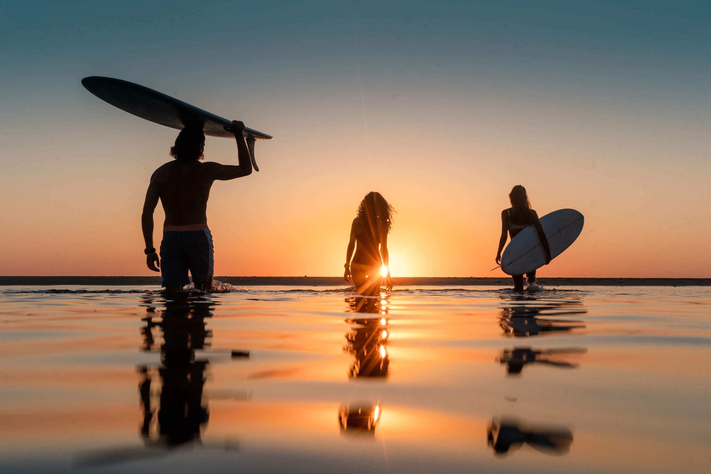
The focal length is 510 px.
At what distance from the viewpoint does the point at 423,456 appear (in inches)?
40.5

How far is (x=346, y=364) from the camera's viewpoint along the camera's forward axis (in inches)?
79.7

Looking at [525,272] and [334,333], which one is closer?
[334,333]

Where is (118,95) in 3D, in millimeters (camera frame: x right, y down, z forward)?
(-2582, -1543, 5547)

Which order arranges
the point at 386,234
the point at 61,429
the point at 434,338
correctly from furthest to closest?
the point at 386,234
the point at 434,338
the point at 61,429

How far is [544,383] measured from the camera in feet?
5.59

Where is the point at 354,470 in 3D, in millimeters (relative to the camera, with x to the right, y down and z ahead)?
(-1, 428, 937)

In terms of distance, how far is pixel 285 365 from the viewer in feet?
6.59

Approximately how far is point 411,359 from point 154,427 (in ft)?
3.99

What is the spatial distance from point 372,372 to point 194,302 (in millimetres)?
3482

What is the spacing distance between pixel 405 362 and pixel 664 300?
23.3ft

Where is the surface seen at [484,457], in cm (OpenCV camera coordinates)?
(26, 44, 103)

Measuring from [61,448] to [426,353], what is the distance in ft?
5.26

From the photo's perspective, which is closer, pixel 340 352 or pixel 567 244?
pixel 340 352

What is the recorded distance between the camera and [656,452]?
107 cm

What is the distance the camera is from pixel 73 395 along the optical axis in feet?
4.99

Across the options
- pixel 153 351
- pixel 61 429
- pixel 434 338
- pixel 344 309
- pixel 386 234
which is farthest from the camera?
pixel 386 234

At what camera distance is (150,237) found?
4.96 meters

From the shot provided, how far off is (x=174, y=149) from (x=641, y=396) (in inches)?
176

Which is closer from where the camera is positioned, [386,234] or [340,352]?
[340,352]

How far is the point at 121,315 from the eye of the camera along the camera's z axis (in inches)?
157

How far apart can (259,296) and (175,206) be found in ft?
8.88

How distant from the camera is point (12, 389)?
5.13 feet
